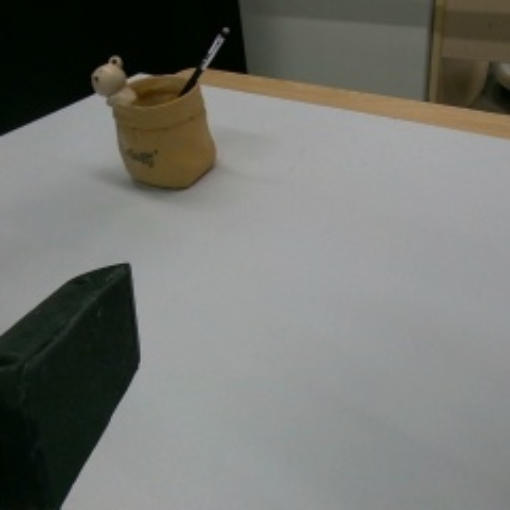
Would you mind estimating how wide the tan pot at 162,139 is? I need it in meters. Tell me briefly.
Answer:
For the tan pot at 162,139, the width is 0.078 m.
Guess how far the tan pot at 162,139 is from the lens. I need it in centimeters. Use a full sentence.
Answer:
The camera is separated from the tan pot at 162,139 by 37.3 cm.
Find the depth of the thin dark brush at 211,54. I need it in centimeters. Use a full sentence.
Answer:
The distance from the camera to the thin dark brush at 211,54 is 37.3 cm.
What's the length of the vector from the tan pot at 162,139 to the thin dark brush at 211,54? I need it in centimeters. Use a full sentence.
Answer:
The 3D distance between the tan pot at 162,139 and the thin dark brush at 211,54 comes to 7.9 cm.
